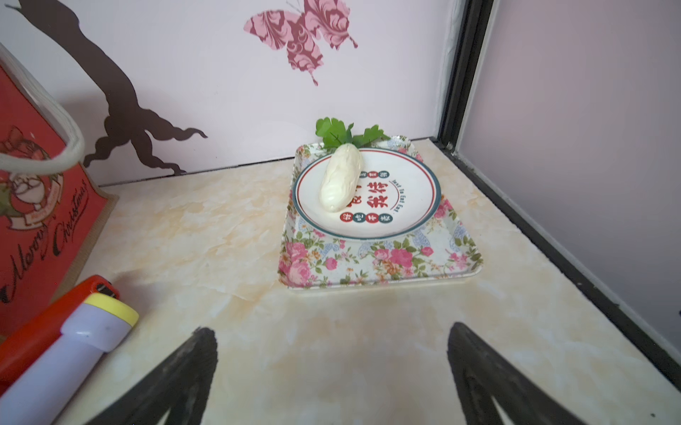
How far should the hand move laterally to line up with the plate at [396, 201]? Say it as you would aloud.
Three inches right.
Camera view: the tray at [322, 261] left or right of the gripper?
Left.
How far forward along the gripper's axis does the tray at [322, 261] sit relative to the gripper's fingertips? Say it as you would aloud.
Six inches.
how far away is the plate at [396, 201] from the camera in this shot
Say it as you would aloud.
Thirteen inches.
